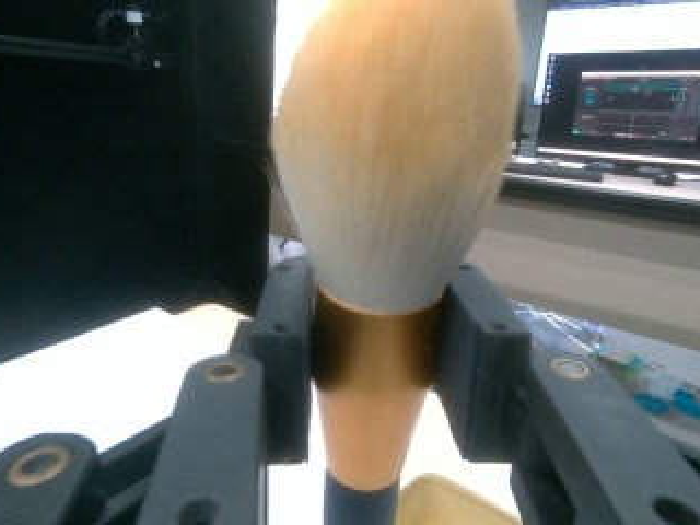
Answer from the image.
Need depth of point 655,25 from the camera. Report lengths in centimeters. roughly 182 centimeters
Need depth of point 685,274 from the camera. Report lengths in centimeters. roughly 130 centimeters
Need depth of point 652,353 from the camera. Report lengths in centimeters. roughly 184 centimeters
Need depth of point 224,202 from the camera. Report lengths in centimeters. roughly 149 centimeters
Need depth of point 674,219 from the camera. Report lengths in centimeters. roughly 91 centimeters
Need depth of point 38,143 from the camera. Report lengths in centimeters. roughly 118 centimeters
